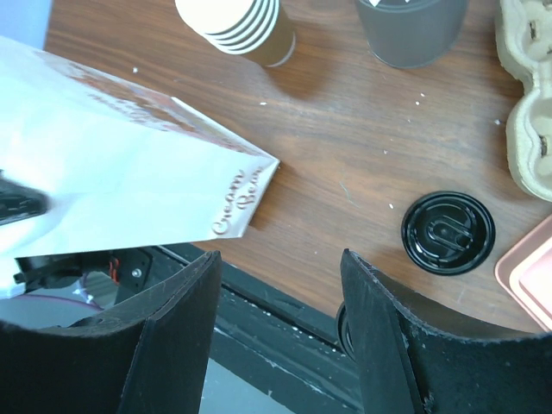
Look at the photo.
Q1. To line the grey utensil cup at pixel [409, 34] up vertically with the white lid at pixel [208, 16] in the picture, must the grey utensil cup at pixel [409, 34] slide to the right?
A1. no

Q2. To stack the grey utensil cup at pixel [409, 34] on top of the white lid at pixel [208, 16], which way across the picture must the grey utensil cup at pixel [409, 34] be moved, left or right?
A2. left

